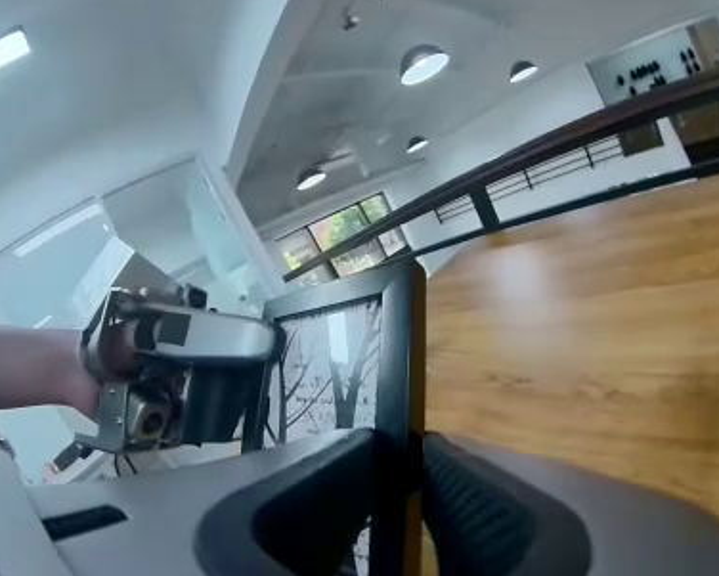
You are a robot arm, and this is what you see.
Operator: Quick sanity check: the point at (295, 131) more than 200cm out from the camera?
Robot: yes
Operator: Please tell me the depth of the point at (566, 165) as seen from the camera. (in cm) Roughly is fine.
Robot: About 422cm.
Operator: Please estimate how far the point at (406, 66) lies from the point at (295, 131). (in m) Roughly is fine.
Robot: Best guess: 2.86m.
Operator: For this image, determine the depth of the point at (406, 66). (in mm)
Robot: The camera is 2273mm from the point at (406, 66).
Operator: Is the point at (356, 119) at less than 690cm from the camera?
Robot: yes
